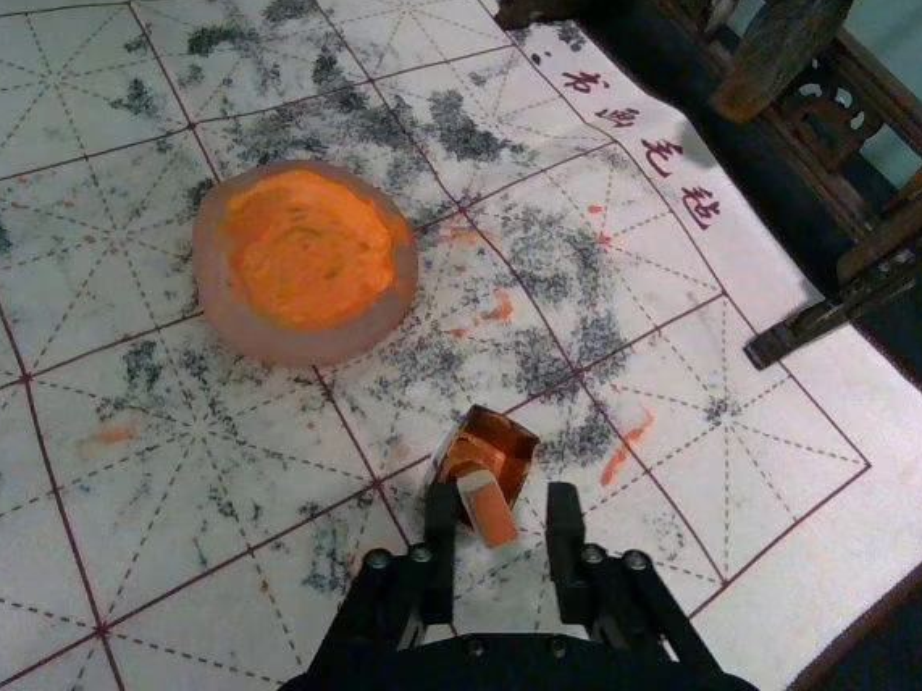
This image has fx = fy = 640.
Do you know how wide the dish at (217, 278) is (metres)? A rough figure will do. About 0.09 metres across.
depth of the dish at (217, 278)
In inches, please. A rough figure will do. That's 10 inches.
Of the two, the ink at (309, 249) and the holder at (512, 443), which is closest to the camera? The holder is closer to the camera.
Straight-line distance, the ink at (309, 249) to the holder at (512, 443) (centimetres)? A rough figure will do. My estimate is 13 centimetres.
